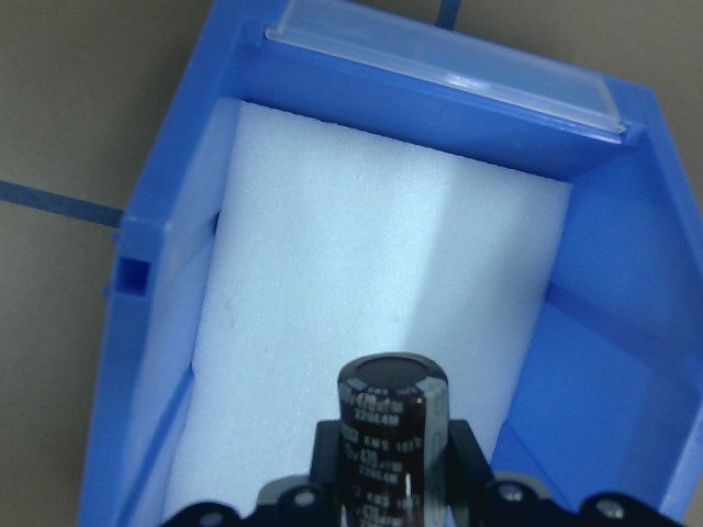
pixel (297, 137) depth from viewpoint: 0.238 meters.
pixel (453, 376) ↔ pixel (116, 79) distance: 0.224 meters.
pixel (453, 376) depth: 0.271 meters.
pixel (342, 181) distance to camera: 0.244 meters.
pixel (222, 322) camera distance: 0.253 meters.
pixel (508, 189) depth value: 0.254 meters.
pixel (116, 79) distance to camera: 0.241 meters.
